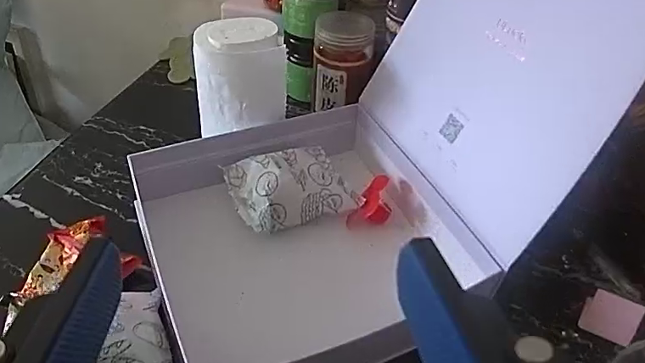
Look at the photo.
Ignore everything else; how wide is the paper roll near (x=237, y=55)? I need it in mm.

81mm.

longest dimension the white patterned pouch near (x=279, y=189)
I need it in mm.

94mm.

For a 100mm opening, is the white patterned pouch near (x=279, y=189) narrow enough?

Yes.

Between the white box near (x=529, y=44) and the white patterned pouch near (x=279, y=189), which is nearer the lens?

The white box.

